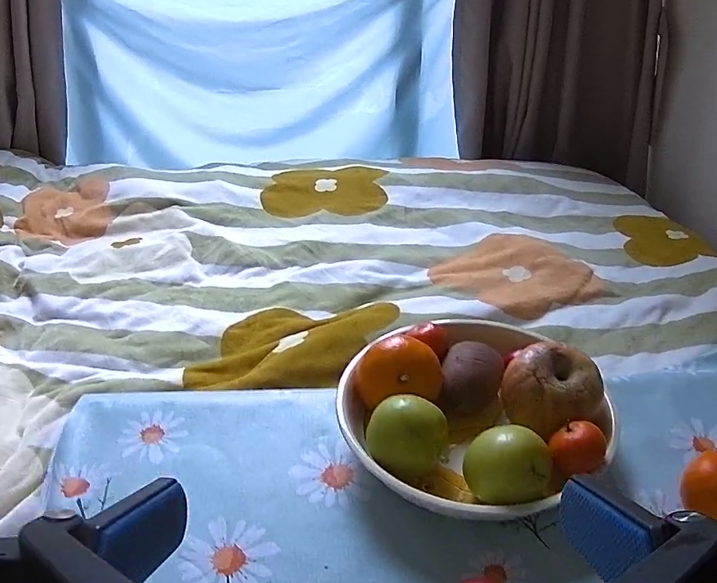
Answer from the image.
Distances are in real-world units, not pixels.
- straight-line distance point column 326, row 37 to point column 313, row 182: 1.8 ft
- point column 531, row 573 camera depth: 1.1 ft
- dist point column 531, row 573 to point column 411, row 139: 5.1 ft
- point column 77, row 16 distance from lens: 4.7 ft
- camera-to-point column 677, row 63 distance: 4.3 ft
- point column 523, row 500 observed depth: 1.1 ft
